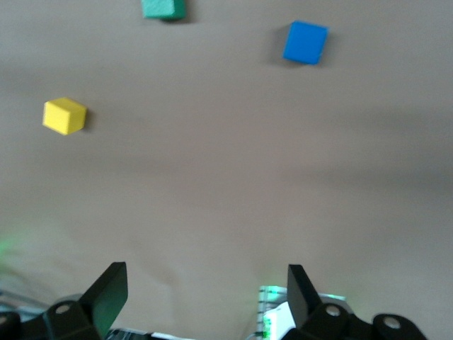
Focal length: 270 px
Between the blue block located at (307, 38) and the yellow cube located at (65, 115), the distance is 44 cm.
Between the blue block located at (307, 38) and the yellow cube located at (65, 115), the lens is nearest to the blue block.
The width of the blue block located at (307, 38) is 5 cm.
